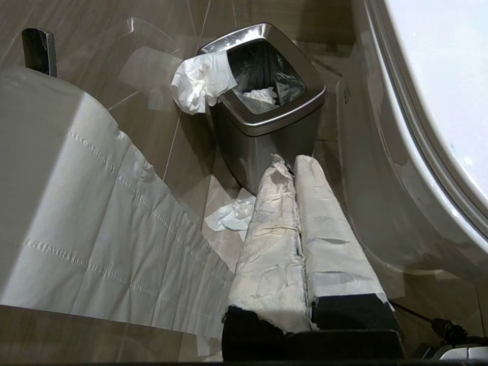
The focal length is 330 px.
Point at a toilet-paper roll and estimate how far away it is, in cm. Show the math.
Pixel: (68, 237)
Opposite edges: (69, 313), (100, 104)
Span in pixels = √((100 - 69)² + (313 - 104)²) = 211 px
Physical span ≈ 10.4 cm
Depth = focal length · physical span / span in pixels = 330 · 10.4 / 211 = 16.3 cm
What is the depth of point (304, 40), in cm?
102.2
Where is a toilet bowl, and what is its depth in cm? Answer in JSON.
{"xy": [461, 85], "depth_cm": 35.2}
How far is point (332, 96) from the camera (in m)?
0.924
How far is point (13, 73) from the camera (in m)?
0.148
